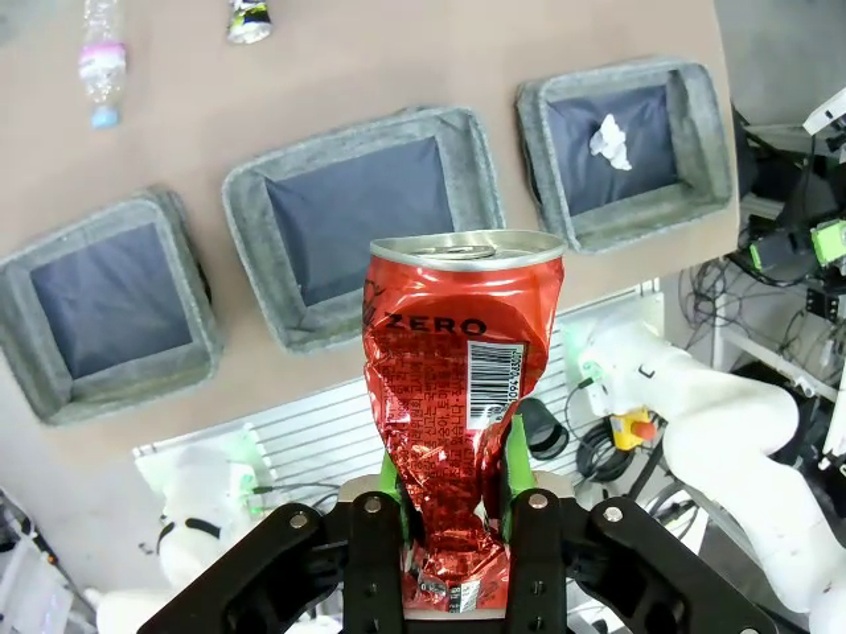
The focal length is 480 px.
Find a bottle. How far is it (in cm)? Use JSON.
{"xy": [103, 52], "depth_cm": 37.0}
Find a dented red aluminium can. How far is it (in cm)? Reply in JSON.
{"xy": [459, 304], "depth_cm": 10.9}
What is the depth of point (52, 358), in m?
0.504
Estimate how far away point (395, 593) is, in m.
0.081
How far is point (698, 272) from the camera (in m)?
1.831
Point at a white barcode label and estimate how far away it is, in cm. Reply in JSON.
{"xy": [495, 363], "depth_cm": 11.3}
